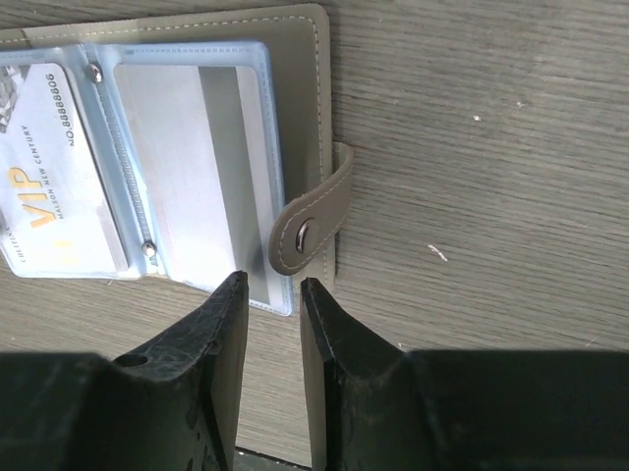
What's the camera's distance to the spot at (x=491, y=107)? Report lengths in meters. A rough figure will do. 0.13 meters
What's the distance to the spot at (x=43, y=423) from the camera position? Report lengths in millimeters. 30 millimeters
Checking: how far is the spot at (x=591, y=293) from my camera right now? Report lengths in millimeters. 162 millimeters
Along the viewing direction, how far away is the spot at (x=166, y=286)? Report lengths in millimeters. 196 millimeters
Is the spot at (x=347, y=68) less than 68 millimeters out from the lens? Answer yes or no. no
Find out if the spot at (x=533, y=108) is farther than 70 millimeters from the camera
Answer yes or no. yes
